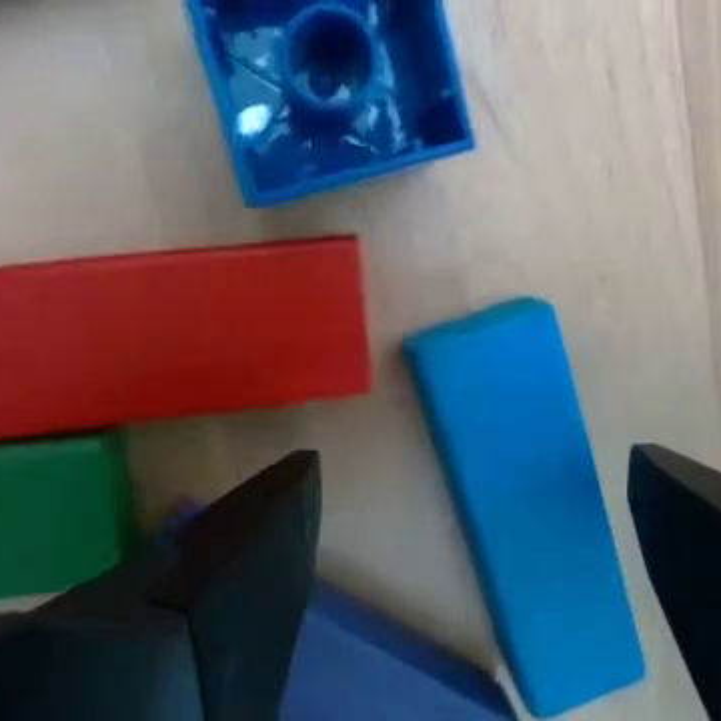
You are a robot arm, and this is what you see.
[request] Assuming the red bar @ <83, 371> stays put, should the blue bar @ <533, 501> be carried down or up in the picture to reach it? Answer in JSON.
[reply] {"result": "up"}
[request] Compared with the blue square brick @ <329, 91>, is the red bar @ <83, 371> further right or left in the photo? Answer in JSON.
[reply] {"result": "left"}
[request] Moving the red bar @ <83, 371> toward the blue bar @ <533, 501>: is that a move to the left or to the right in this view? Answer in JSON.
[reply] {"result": "right"}
